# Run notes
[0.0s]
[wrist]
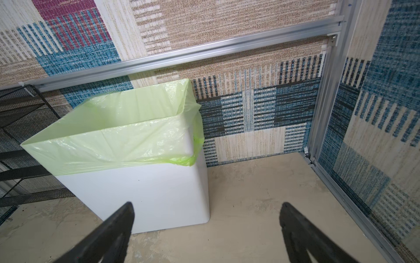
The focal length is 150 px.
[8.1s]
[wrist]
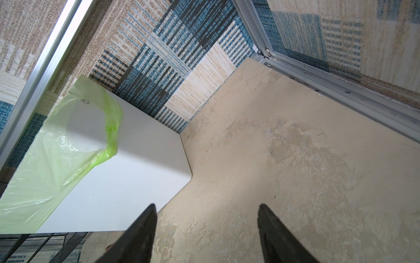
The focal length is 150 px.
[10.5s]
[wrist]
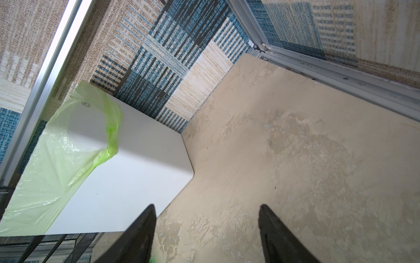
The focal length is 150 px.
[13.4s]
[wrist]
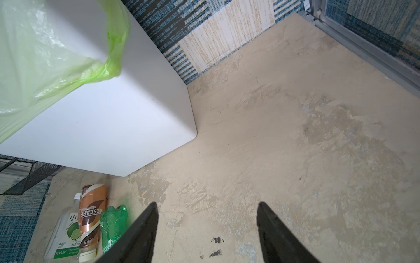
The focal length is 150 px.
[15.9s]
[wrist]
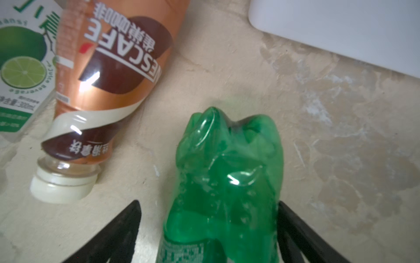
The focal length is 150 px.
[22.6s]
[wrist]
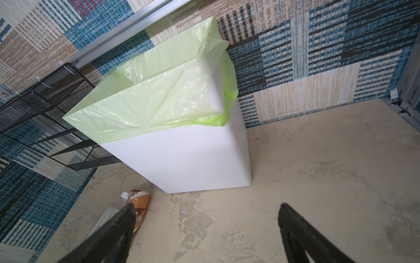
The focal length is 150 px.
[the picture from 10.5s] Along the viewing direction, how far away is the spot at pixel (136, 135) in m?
~0.358 metres
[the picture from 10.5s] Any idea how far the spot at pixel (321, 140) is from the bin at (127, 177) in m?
~0.387 metres
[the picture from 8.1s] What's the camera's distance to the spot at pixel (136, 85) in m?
~0.443 metres
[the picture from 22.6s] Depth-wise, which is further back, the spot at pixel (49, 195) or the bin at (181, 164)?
the spot at pixel (49, 195)
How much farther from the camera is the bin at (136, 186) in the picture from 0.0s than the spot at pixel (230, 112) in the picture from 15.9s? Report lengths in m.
0.184 metres
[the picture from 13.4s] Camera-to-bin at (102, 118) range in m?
~0.244 metres
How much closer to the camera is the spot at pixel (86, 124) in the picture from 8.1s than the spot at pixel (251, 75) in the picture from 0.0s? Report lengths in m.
0.172 metres
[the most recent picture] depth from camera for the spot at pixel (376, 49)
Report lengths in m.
~0.333 metres
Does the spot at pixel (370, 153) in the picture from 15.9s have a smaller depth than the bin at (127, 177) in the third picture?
yes
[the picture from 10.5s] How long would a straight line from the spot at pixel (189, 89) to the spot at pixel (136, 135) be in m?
~0.237 metres
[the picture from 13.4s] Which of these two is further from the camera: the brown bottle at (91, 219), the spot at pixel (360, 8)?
the brown bottle at (91, 219)
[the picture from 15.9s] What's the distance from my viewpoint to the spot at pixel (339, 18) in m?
~0.099 metres
